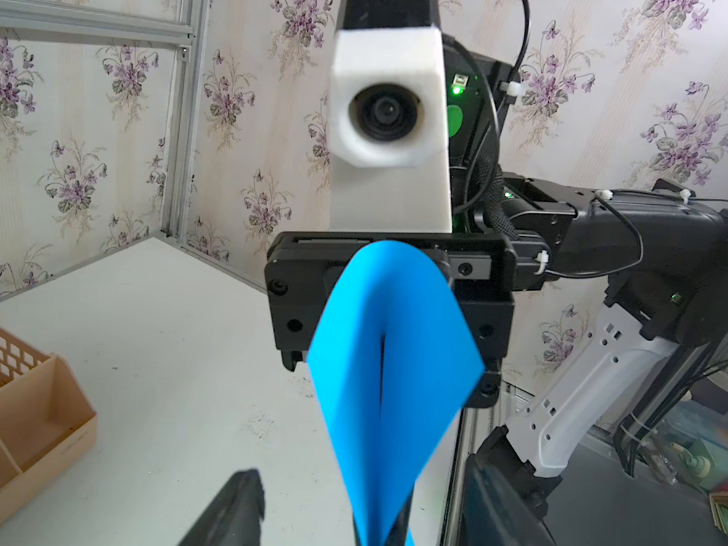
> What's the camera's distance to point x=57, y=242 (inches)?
around 28.7 inches
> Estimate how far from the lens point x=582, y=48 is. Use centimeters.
around 62.3 centimeters
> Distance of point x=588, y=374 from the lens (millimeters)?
around 442 millimeters
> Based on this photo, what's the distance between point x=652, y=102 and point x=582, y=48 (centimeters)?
around 13.1 centimeters
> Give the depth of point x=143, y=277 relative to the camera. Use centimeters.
around 77.4 centimeters
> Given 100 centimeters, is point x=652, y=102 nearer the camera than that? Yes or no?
yes
